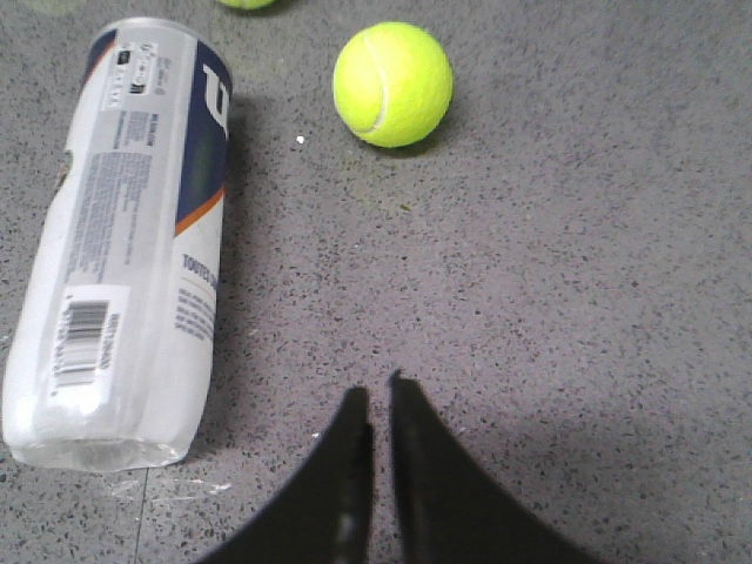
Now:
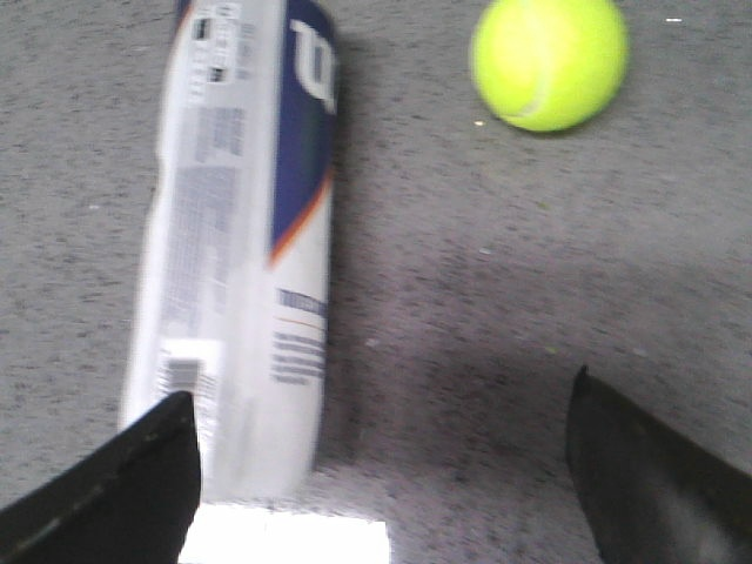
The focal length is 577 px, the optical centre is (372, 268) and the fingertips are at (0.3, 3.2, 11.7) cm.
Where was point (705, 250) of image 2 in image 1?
[542, 228]
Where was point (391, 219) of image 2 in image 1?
[271, 228]
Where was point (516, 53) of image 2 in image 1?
[361, 74]
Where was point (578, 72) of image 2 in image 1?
[412, 84]
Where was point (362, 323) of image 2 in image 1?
[243, 316]
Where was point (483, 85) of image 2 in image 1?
[341, 108]
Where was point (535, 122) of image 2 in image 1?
[385, 134]
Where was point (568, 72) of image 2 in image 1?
[403, 84]
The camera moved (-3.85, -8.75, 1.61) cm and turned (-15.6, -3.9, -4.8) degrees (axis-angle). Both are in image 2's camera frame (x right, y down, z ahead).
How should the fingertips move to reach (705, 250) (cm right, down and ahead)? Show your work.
Same point in image 1: (542, 228)
Lens distortion: small
Without the rotation = (542, 228) rotated by (15.6, 3.9, 4.8) degrees = (607, 78)
Parallax in y = 78 − 250 = -172 px
Pixels from centre = 78 − 268 = -190 px
Depth = (focal length × move down − pixels from centre × move ahead) / parallax = (577 × (-8.75) − (-190) × 1.61) / (-172) = (-5048.75 − (-305.9)) / (-172) = -4742.85 / (-172) = 27.6 cm
Right of the camera = (x − centre x) × depth / focal length = (705 − 372) × 27.6 / 577 = 15.9 cm
Down from the camera = (y − centre y) × depth / focal length = (250 − 268) × 27.6 / 577 = -0.9 cm
From the fingertips = (right, down, depth) − fingertips = (15.9, -0.9, 27.6) − (0.3, 3.2, 11.7) = (15.6, -4.1, 15.9) cm
If I closed now, would that point be between the fingertips? no
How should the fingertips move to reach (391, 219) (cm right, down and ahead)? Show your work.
Same point in image 1: (271, 228)
Lens distortion: small
Without the rotation = (271, 228) rotated by (15.6, 3.9, 4.8) degrees = (317, 57)
Parallax in y = 57 − 219 = -162 px
Pixels from centre = 57 − 268 = -211 px
Depth = (focal length × move down − pixels from centre × move ahead) / parallax = (577 × (-8.75) − (-211) × 1.61) / (-162) = (-5048.75 − (-339.71)) / (-162) = -4709.04 / (-162) = 29.1 cm
Right of the camera = (x − centre x) × depth / focal length = (391 − 372) × 29.1 / 577 = 1.0 cm
Down from the camera = (y − centre y) × depth / focal length = (219 − 268) × 29.1 / 577 = -2.5 cm
From the fingertips = (right, down, depth) − fingertips = (1.0, -2.5, 29.1) − (0.3, 3.2, 11.7) = (0.7, -5.7, 17.4) cm
If I closed now, would that point be between the fingertips? no
